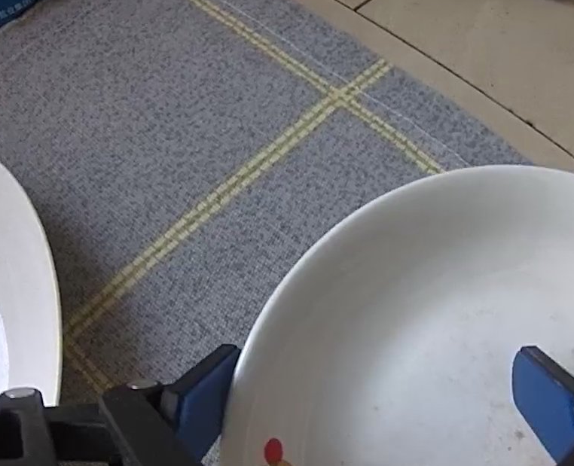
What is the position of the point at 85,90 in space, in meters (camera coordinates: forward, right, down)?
(0.240, -0.094, -0.063)

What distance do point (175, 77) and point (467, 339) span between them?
6.56 inches

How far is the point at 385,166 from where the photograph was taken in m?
0.22

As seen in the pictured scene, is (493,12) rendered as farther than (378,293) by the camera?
Yes

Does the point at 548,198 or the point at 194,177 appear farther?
the point at 194,177

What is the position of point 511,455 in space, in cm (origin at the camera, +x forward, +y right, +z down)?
(15.0, 6.5, 6.8)

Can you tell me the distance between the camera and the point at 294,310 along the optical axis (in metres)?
0.15

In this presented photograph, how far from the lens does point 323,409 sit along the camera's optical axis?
0.500 feet

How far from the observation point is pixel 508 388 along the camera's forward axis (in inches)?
6.25

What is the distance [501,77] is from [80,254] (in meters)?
0.20

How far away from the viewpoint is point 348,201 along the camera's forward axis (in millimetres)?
215

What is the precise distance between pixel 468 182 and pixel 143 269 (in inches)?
4.65

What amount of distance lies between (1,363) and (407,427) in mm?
139

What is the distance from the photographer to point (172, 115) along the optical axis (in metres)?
0.23

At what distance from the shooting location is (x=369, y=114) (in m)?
0.23

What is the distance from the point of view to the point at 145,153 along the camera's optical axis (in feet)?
0.74

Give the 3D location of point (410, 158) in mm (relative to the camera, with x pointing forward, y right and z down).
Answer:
(224, 50, -30)

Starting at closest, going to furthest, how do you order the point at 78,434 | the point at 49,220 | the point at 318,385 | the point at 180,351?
the point at 78,434 < the point at 318,385 < the point at 180,351 < the point at 49,220

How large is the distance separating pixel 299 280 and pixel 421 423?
0.06 metres

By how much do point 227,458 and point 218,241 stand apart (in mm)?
96

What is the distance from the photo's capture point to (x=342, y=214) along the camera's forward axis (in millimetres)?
212

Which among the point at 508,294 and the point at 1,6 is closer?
the point at 508,294

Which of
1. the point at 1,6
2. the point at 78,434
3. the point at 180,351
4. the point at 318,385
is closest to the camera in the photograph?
the point at 78,434
